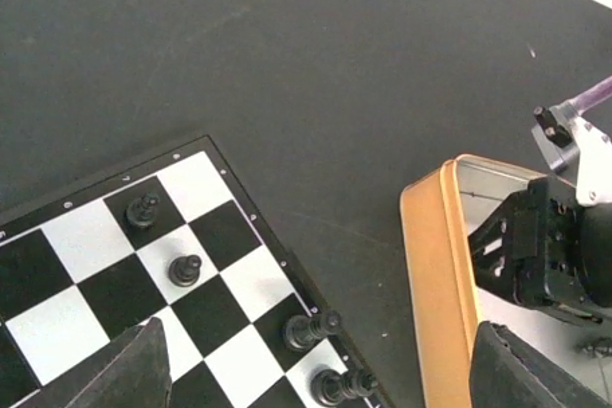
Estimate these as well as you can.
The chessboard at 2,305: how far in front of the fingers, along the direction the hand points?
10.3 cm.

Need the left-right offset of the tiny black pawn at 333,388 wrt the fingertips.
Right by 0.5 cm.

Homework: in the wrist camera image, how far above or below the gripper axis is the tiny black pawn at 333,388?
Down by 14.6 cm.

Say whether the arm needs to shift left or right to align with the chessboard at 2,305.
Left.

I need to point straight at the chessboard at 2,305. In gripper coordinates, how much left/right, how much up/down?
Left by 13.8 cm, down by 7.6 cm.

